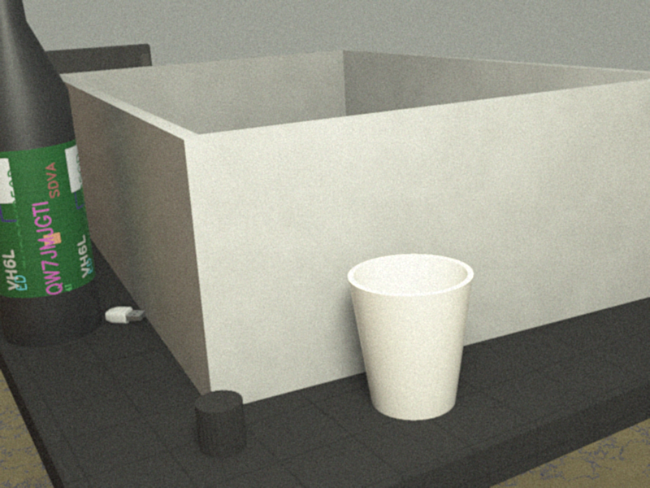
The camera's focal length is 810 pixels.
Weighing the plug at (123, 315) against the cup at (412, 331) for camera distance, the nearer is the cup.
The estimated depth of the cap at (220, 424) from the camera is 17.4 inches.
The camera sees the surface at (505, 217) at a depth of 22.1 inches.
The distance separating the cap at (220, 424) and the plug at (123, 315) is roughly 9.0 inches.
